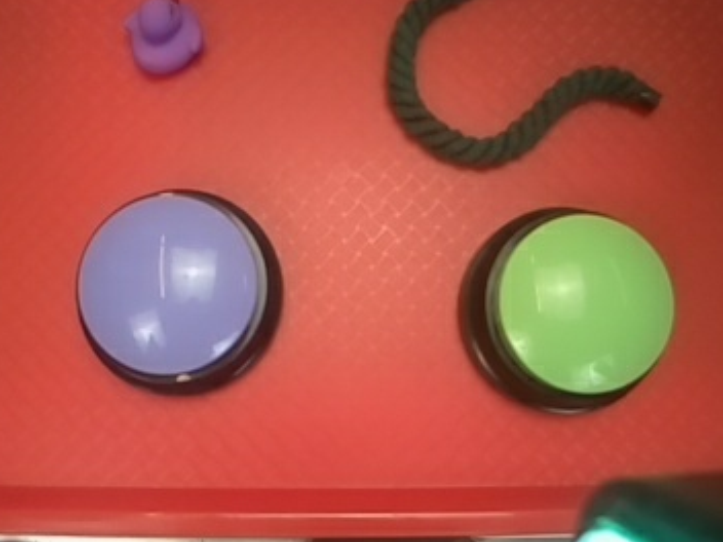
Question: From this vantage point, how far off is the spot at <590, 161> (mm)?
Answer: 318mm

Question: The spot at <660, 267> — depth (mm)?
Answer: 279mm

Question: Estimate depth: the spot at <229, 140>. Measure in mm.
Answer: 312mm

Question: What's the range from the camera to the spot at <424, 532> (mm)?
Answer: 272mm

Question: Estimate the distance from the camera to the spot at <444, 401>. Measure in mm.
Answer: 294mm

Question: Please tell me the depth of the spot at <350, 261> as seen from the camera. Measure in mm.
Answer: 303mm

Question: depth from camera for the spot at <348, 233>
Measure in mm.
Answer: 306mm

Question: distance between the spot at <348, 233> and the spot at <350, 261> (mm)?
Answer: 13mm

